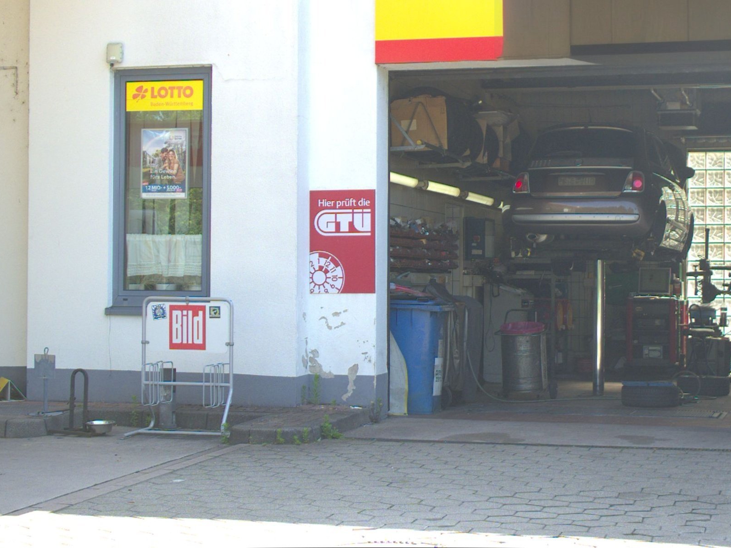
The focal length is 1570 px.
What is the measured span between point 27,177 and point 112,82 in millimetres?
1328

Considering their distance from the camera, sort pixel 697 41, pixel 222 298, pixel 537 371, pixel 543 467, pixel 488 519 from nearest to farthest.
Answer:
1. pixel 488 519
2. pixel 543 467
3. pixel 697 41
4. pixel 222 298
5. pixel 537 371

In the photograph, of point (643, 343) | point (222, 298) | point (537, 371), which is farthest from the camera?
point (643, 343)

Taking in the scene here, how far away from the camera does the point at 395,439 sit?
12523 mm

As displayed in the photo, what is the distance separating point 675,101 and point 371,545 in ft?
42.7

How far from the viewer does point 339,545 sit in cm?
806

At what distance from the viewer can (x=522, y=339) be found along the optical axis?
632 inches

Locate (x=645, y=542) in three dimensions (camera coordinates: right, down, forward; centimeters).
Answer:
(146, 139, 813)

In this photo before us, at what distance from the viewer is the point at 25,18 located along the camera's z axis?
48.2 feet

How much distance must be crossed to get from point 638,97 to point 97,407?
417 inches

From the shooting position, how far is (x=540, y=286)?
20.0 meters

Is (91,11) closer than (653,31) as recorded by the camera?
No

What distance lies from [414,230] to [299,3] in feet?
8.87

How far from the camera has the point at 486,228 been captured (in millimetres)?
18435

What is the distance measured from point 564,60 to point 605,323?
9.14 meters

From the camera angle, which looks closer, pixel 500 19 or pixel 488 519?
pixel 488 519

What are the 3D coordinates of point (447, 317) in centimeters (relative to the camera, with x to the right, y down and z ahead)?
(75, 40, 1430)

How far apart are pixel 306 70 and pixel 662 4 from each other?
10.0 feet

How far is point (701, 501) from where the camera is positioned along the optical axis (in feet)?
31.0

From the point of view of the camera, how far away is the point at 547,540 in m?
8.08

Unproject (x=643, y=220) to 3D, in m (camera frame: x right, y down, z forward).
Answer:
(2.72, -0.52, 15.29)

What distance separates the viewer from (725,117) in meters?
20.8

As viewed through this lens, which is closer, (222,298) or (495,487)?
(495,487)
